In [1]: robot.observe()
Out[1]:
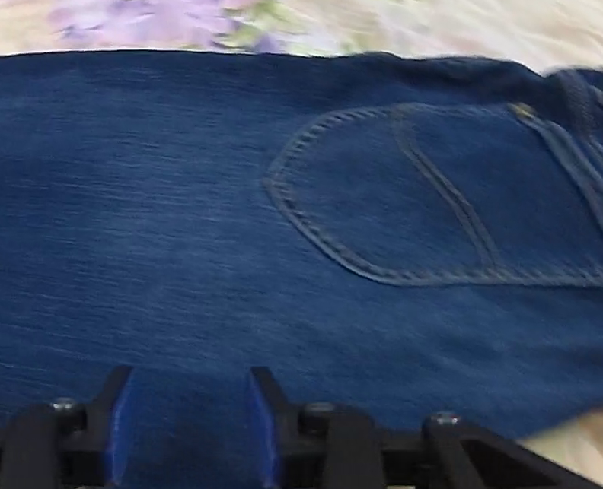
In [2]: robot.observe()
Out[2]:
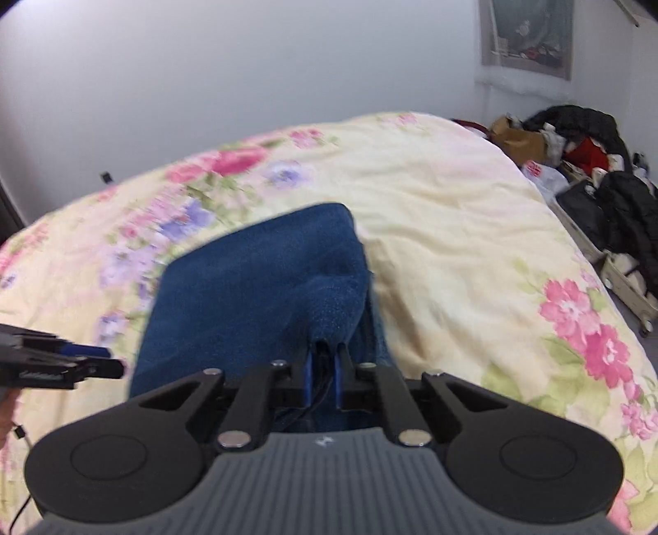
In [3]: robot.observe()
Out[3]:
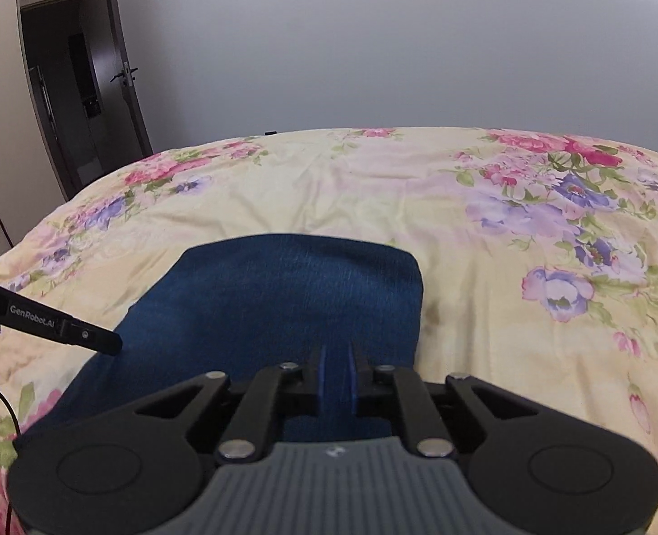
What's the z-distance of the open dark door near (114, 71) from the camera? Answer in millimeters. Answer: Approx. 1619 mm.
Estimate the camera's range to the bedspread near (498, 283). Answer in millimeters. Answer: Approx. 276 mm.
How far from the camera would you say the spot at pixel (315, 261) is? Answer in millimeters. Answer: Approx. 271 mm.
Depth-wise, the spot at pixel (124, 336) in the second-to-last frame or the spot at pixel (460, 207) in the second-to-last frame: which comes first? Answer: The spot at pixel (124, 336) in the second-to-last frame.
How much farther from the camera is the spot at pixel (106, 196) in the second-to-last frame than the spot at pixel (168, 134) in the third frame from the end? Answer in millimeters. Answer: 389 mm.
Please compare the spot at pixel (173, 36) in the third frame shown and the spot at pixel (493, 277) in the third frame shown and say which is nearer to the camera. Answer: The spot at pixel (493, 277) in the third frame shown.
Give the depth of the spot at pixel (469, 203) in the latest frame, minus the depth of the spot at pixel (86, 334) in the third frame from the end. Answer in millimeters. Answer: 174 mm.
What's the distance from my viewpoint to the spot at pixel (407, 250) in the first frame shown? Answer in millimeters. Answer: Approx. 267 mm.
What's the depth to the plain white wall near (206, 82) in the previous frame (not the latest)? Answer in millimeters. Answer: Approx. 1423 mm.
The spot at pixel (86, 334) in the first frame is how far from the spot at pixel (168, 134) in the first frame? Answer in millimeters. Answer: Approx. 127 mm.
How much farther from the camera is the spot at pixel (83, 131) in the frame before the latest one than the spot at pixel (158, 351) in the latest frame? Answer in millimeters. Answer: 1240 mm.
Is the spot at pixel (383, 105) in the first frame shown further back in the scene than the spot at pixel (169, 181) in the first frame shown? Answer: Yes.
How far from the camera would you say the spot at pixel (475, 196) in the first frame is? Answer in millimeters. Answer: Approx. 285 mm.
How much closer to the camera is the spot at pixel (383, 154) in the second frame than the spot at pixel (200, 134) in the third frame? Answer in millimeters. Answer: 1685 mm.
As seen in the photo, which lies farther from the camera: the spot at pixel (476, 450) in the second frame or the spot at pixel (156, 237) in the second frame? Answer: The spot at pixel (156, 237) in the second frame.
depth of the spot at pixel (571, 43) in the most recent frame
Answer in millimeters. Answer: Approx. 1081 mm.
